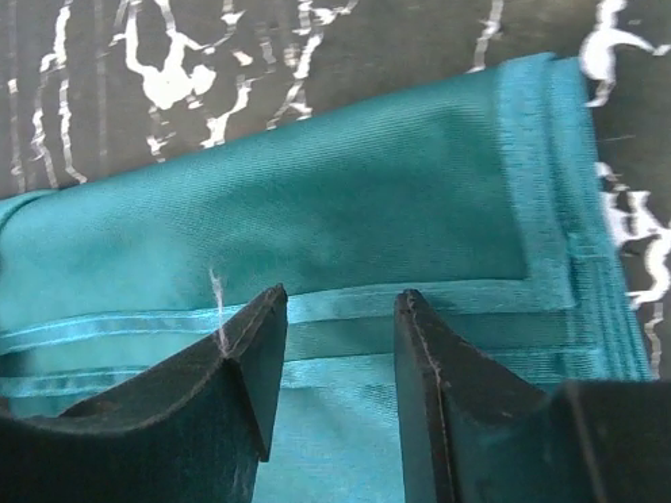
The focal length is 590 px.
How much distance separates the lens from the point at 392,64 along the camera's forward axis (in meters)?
0.14

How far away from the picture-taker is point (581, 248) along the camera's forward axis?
0.13m

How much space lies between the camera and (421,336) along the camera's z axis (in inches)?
4.22

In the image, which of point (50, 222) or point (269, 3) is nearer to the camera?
point (269, 3)

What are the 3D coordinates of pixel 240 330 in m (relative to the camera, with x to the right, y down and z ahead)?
(-0.018, 0.015, 0.114)

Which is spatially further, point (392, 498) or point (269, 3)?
point (392, 498)

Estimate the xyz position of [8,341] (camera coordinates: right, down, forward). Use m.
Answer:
(-0.124, 0.034, 0.230)

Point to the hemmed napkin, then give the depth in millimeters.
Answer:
(333, 194), 146 millimeters

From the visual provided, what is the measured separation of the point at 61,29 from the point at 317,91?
3.55 inches

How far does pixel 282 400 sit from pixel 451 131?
10.1 centimetres

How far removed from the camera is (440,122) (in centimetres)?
12.8

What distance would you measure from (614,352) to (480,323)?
31mm

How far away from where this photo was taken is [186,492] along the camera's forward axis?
2.77 inches

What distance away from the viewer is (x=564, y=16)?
0.396 feet

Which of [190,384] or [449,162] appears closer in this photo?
[190,384]

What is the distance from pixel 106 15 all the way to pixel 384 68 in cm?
8.9

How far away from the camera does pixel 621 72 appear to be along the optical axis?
0.392 ft

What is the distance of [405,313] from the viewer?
12.5 cm
